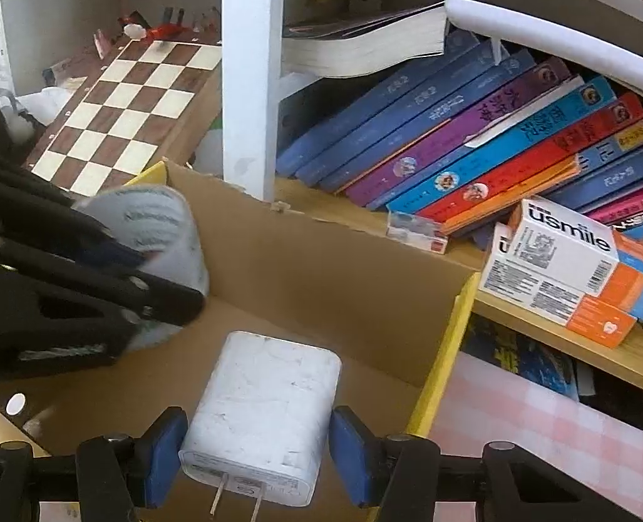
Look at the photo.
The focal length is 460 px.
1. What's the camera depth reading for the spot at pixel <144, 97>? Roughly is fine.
I'd say 0.39 metres.
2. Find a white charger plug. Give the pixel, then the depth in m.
<265, 415>, 0.13 metres
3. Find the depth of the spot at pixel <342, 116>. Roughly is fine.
0.41 metres or so.
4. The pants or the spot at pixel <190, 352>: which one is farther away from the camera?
This photo doesn't show any pants.
